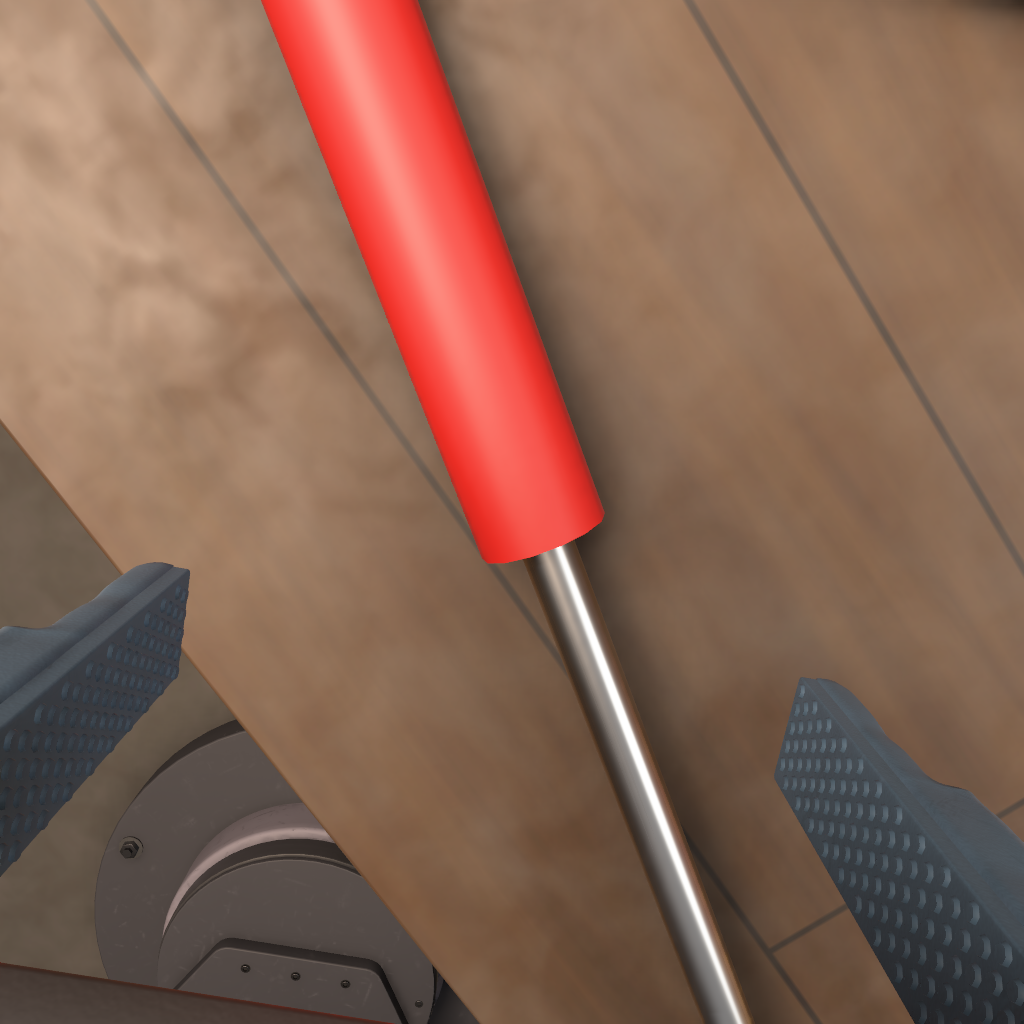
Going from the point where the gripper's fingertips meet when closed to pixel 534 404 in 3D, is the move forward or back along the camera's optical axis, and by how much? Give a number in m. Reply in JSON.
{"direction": "forward", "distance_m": 0.053}

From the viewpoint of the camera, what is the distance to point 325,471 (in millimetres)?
303

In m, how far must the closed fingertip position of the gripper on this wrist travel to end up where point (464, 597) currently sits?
0.107

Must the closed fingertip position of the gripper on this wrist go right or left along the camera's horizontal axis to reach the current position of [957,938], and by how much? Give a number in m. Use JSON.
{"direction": "right", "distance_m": 0.064}

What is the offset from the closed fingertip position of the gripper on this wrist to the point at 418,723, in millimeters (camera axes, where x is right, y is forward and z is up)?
(-26, 115, -35)

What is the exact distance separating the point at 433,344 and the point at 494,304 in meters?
0.019

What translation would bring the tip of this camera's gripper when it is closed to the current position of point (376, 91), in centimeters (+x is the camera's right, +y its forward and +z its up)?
(-2.9, 3.4, 13.8)

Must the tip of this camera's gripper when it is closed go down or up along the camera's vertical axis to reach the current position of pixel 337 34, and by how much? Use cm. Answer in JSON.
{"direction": "up", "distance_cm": 15.1}

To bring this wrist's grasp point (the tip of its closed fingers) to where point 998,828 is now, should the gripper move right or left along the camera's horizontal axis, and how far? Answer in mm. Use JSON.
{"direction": "right", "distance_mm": 79}

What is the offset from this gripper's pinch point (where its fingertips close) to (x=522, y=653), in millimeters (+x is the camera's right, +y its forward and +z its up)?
(8, 110, -11)

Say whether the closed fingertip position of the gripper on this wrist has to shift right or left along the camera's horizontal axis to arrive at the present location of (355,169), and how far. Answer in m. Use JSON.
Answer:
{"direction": "left", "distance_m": 0.035}

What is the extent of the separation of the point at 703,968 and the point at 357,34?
0.285m

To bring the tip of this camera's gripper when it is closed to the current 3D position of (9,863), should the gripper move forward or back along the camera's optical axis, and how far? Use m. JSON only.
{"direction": "back", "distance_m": 0.071}

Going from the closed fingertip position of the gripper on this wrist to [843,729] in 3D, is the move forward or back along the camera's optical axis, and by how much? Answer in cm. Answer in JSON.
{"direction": "back", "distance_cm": 2.6}

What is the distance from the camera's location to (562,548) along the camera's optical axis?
0.276 meters

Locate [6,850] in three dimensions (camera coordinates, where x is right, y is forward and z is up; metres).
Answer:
(-0.068, 0.131, -0.046)

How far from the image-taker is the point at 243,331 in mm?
293

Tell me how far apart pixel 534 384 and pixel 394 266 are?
4.7cm

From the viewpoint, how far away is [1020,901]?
0.419 feet

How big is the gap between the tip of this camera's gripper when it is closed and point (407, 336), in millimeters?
100
